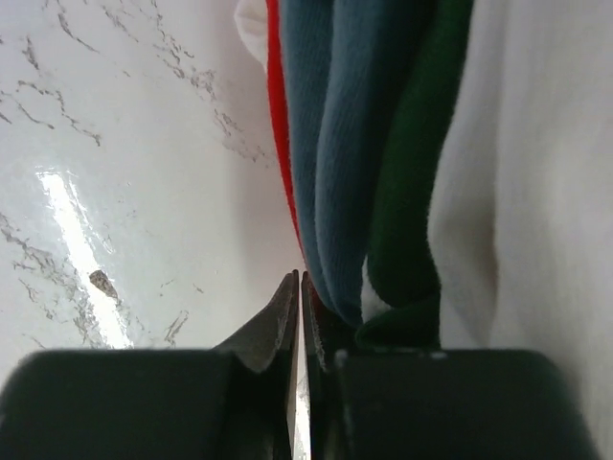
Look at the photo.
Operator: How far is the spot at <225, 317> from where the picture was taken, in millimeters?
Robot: 186
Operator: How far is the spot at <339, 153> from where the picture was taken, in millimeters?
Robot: 78
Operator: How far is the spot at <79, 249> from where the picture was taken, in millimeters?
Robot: 156
